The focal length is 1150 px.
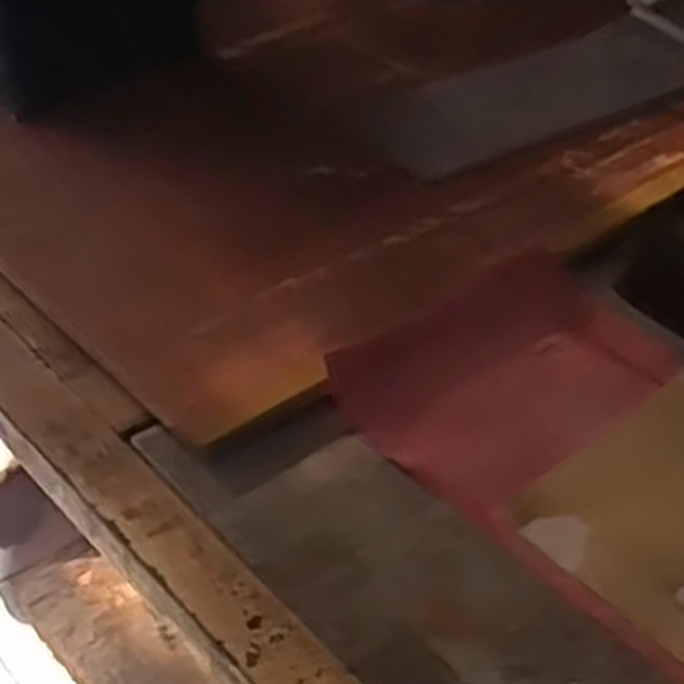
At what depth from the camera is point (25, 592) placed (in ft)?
5.193

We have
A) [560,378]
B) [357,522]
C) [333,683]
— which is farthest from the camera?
[560,378]

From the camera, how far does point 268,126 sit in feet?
2.617

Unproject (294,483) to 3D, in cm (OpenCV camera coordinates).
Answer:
(-2.2, 6.9, 55.4)

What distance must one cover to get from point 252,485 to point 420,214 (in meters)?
0.242

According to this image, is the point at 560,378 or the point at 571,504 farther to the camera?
the point at 560,378

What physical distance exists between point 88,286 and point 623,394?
0.999 feet

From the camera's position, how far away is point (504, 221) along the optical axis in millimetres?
713

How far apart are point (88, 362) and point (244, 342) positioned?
84mm

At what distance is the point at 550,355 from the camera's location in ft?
2.083

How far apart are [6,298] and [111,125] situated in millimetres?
170

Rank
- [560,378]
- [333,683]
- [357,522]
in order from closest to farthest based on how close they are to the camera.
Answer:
[333,683] < [357,522] < [560,378]

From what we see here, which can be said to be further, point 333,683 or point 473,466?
point 473,466

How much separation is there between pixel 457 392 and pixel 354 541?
0.114m

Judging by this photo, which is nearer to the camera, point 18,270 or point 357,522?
point 357,522

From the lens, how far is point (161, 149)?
30.04 inches

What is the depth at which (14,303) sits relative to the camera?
0.651m

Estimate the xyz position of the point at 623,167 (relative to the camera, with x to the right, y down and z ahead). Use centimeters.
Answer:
(18.9, -11.6, 76.5)

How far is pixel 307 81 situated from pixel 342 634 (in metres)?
0.476

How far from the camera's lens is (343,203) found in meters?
0.732

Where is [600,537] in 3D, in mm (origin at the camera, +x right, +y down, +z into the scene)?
(122, 92, 530)

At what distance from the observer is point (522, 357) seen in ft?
2.070

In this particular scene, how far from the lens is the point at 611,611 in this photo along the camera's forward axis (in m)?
0.497
